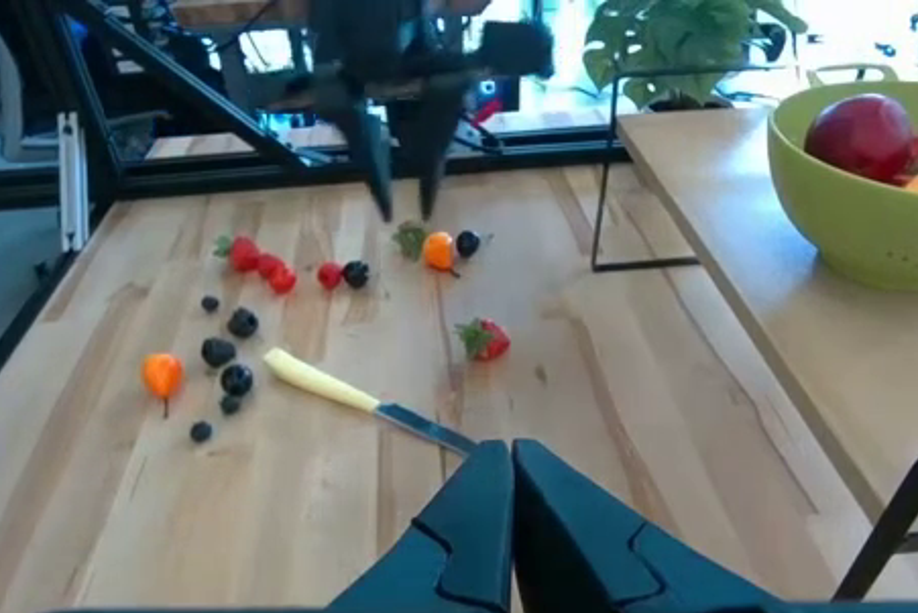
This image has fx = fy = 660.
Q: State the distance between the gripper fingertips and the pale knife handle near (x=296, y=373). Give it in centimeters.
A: I estimate 43 centimeters.
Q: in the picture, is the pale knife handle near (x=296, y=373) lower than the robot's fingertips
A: No.
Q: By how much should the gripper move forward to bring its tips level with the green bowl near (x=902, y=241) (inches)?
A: 7 inches along the approach axis.
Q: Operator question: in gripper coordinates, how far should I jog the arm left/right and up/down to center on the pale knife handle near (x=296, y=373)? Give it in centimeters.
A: It's 14 centimeters left and 13 centimeters down.
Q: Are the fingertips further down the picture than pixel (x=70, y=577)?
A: No.
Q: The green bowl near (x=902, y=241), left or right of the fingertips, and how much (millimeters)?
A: Approximately 182 millimeters right.
